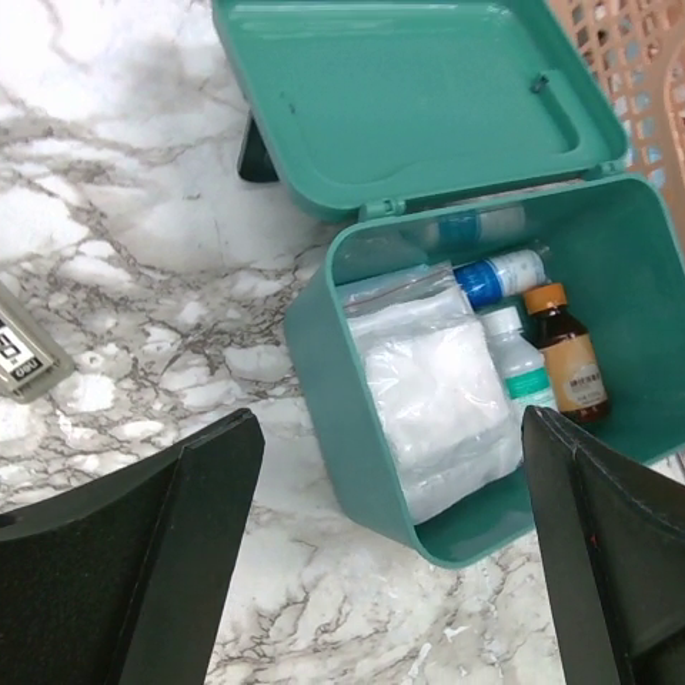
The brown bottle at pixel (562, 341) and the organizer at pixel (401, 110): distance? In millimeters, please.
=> 183 millimeters
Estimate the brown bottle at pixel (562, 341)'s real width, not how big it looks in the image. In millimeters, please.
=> 34 millimeters
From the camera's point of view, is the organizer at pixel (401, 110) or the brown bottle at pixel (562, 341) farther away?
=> The brown bottle
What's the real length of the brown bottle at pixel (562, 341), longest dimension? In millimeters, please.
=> 99 millimeters
